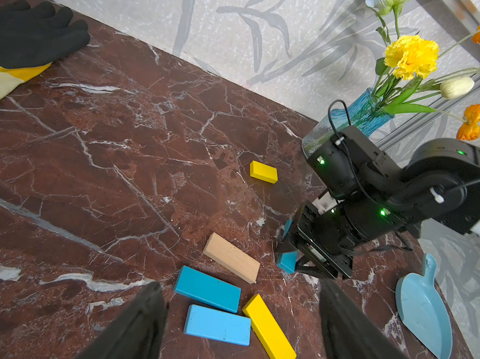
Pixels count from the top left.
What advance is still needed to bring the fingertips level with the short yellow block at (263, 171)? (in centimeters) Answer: 34.1 centimeters
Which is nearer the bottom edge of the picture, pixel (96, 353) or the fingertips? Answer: pixel (96, 353)
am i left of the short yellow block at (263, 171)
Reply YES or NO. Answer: YES
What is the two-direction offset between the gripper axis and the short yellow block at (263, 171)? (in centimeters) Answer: right: 4.9 centimeters; down: 12.0 centimeters
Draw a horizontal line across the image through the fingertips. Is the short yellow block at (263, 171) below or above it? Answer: above
